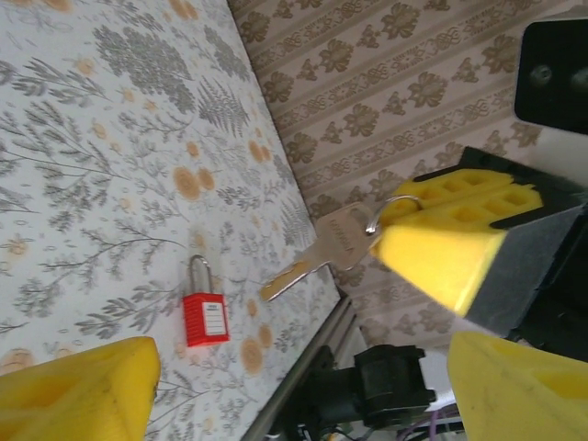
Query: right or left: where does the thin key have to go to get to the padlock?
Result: left
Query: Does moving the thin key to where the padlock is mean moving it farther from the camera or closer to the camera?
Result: farther
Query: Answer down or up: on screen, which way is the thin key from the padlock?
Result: up
